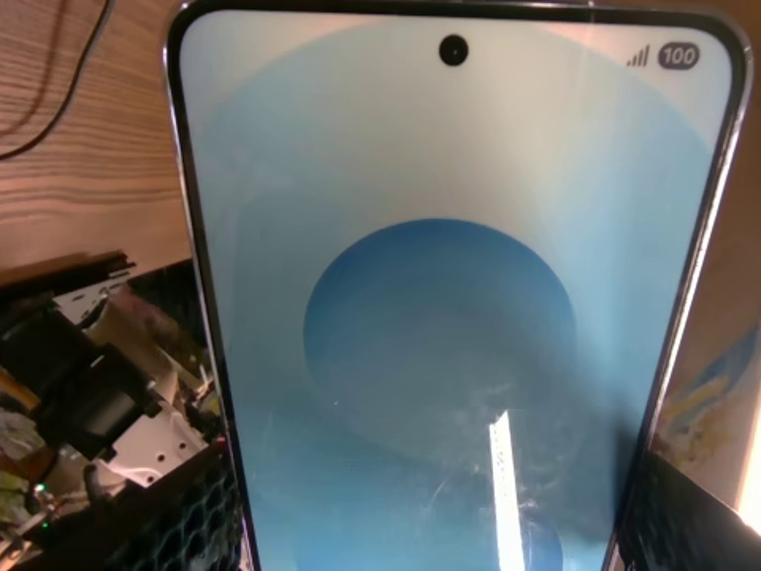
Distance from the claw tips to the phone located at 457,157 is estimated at 5.8 centimeters.
